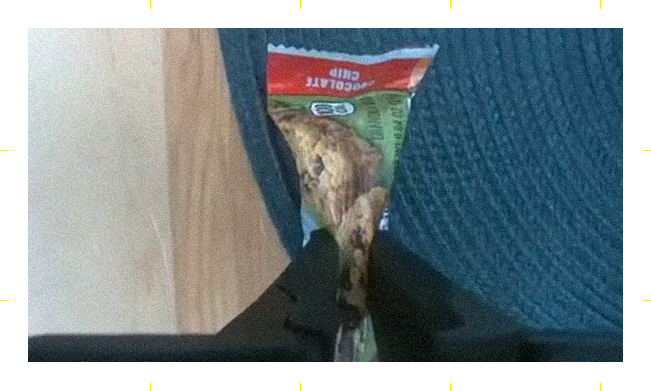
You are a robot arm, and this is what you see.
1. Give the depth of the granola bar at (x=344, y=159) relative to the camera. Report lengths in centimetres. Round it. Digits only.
11
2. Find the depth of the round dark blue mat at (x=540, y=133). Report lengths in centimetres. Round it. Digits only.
13
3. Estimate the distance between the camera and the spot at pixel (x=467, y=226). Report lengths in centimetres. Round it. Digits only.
13
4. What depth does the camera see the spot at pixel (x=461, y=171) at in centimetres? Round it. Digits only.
13
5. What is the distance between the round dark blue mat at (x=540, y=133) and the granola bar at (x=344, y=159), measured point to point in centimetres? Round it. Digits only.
7
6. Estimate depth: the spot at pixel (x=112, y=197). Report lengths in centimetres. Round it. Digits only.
12
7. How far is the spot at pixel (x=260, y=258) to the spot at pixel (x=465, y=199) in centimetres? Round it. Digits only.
7
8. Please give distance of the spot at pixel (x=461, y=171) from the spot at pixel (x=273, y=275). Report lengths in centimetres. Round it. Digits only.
7
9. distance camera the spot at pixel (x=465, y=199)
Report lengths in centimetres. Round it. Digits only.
13
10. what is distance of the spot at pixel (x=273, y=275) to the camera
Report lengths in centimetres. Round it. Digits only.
13
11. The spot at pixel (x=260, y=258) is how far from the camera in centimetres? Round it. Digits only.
13
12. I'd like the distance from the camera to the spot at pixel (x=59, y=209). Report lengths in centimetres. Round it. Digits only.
12
